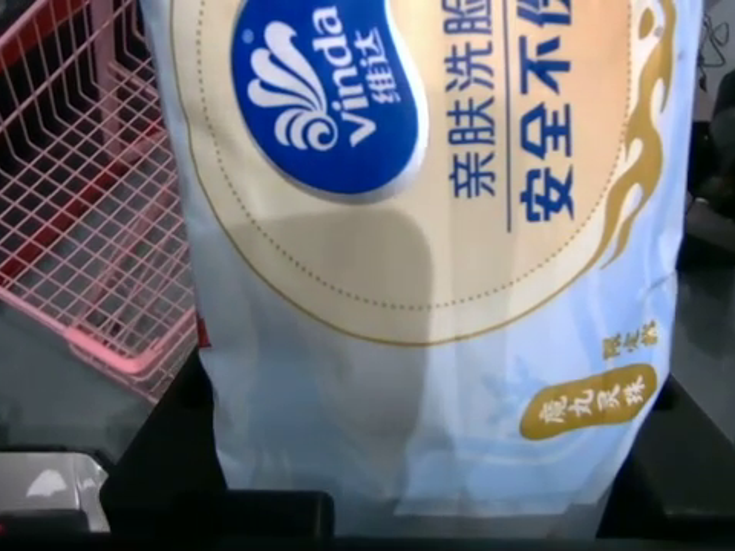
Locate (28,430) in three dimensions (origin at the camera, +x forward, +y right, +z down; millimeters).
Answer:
(1036, -710, 326)

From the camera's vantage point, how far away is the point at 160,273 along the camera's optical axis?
1.15 meters

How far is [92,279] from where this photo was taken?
1.13m

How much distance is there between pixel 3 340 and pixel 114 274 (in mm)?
251

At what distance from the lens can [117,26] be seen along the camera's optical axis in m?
0.68

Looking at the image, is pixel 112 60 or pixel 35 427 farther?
pixel 35 427

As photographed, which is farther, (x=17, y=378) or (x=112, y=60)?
(x=17, y=378)

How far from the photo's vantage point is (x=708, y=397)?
1.27 m

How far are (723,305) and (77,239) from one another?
1.64m

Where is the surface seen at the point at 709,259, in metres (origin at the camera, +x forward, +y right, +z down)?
(1.244, 0.854, -0.040)

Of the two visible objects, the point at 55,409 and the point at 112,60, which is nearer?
the point at 112,60

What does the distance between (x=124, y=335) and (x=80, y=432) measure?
22.1 centimetres

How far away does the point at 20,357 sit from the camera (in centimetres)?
105.1

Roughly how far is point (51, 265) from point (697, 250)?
152.9 centimetres

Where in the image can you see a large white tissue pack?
(429, 228)

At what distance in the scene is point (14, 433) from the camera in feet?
3.37

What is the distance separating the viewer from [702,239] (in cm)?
118.3

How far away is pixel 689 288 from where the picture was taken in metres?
1.31
